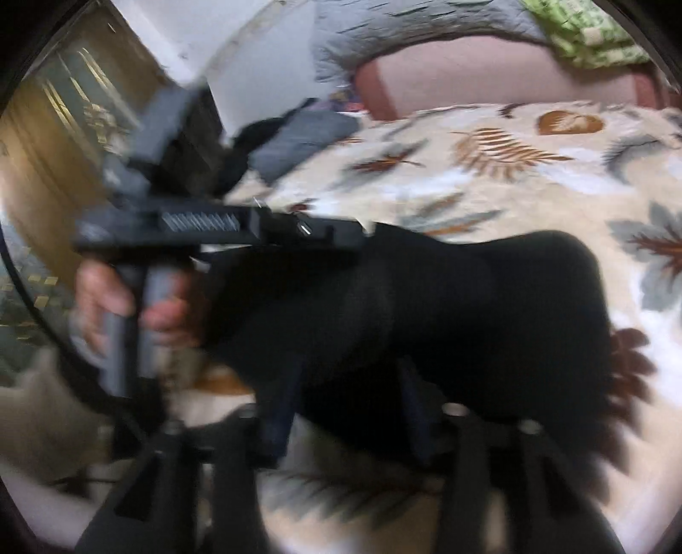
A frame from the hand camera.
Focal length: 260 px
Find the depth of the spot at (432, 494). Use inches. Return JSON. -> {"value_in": 3.9}
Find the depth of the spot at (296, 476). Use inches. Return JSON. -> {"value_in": 5.4}
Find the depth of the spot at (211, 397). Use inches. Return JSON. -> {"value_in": 8.4}
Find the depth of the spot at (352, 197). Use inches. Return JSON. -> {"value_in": 12.5}
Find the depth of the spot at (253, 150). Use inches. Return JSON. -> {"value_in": 28.0}
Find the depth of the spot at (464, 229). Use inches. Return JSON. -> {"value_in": 7.9}
